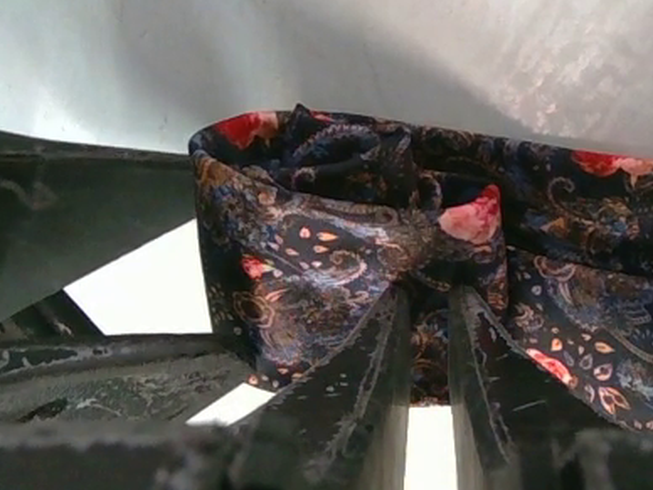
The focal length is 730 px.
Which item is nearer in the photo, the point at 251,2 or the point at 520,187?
the point at 520,187

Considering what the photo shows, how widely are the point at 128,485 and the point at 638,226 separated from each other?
0.360ft

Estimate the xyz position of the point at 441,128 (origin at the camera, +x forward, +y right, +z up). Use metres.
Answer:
(0.148, 0.024, 0.024)

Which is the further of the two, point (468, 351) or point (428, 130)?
point (428, 130)

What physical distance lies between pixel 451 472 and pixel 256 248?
9.4cm

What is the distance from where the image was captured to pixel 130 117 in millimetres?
221

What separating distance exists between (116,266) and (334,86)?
136 mm

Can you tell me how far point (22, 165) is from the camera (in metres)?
0.174

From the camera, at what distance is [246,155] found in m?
0.161

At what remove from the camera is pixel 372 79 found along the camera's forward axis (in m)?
0.155

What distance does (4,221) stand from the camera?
0.604ft

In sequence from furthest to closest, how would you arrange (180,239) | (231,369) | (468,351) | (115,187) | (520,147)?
(180,239)
(115,187)
(231,369)
(520,147)
(468,351)

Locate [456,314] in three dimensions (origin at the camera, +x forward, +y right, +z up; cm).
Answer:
(12.8, 2.4, -1.2)

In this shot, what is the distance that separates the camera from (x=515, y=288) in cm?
14.3

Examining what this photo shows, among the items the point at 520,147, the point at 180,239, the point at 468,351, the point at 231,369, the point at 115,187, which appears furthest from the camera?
the point at 180,239

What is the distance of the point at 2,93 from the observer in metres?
0.265

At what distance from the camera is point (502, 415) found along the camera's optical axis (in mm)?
81

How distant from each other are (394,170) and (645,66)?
0.052 m

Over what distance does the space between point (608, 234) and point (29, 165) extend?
0.421 ft

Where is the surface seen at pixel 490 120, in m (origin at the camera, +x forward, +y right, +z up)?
(0.140, 0.033, 0.025)

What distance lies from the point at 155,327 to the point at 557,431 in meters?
0.213

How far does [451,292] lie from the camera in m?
0.139

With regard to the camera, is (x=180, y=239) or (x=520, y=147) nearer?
(x=520, y=147)
